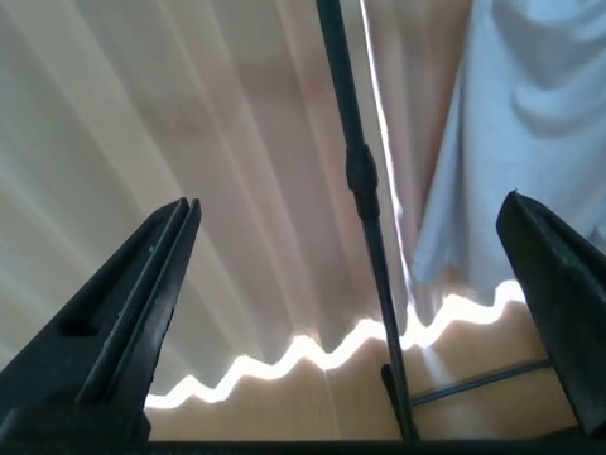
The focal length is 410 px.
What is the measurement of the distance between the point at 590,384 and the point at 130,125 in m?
0.72

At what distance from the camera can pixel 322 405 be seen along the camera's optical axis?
3.608 ft

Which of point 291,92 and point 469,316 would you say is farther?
point 469,316

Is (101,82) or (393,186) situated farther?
(393,186)

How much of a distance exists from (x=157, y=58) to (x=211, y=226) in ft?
1.10

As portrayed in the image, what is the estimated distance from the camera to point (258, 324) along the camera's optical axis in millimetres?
1079

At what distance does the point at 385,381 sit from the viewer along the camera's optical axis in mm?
1077

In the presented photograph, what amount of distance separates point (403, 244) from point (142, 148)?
22.62 inches

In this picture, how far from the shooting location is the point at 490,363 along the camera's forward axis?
3.411 ft

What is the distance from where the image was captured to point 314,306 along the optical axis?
3.476 ft

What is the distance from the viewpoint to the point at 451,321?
114.4 cm

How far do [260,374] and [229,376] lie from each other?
0.315ft

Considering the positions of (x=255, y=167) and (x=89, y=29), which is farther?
(x=255, y=167)

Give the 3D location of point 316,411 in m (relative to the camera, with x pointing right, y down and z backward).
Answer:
(0.034, 0.485, -1.091)

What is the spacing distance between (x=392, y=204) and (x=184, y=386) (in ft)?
2.66

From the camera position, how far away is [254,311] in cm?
104.7

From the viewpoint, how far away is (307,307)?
1080 mm

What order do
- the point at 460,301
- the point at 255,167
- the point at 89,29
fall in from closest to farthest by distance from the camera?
the point at 89,29, the point at 255,167, the point at 460,301

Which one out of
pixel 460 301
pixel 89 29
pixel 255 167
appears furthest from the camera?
pixel 460 301

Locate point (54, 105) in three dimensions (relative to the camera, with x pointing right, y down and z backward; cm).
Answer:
(-39.9, -19.6, -67.5)

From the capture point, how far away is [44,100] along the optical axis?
2.182 ft

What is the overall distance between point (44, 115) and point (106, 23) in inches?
7.79

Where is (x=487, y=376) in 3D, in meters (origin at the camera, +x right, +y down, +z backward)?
(0.457, 0.368, -1.010)
